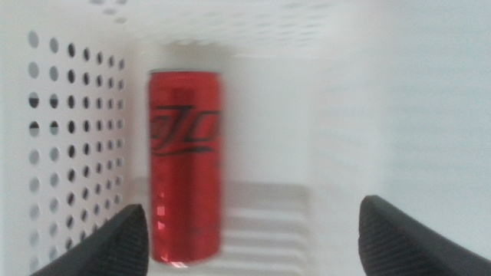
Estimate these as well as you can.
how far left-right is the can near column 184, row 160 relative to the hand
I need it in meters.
Left: 0.04 meters.
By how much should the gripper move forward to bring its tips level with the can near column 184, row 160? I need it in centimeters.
11 centimeters.
